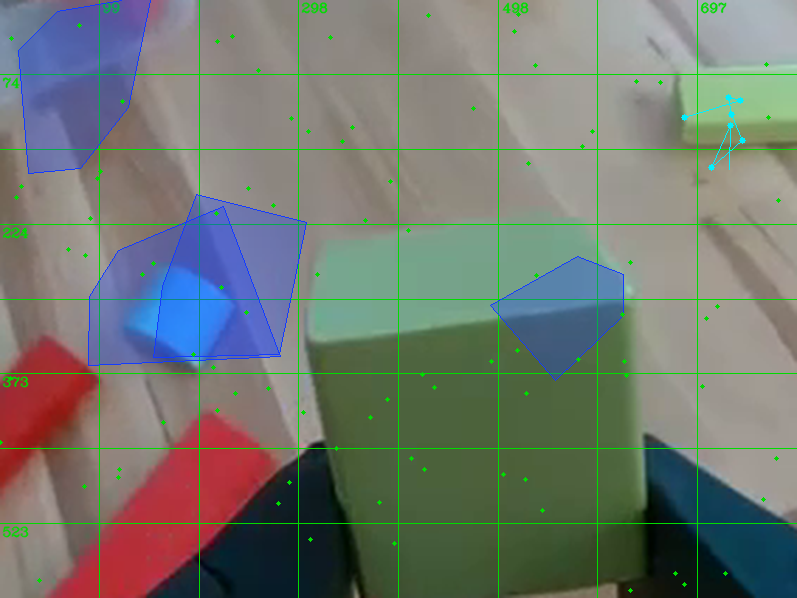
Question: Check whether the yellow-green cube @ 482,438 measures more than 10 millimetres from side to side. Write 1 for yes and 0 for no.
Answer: 1

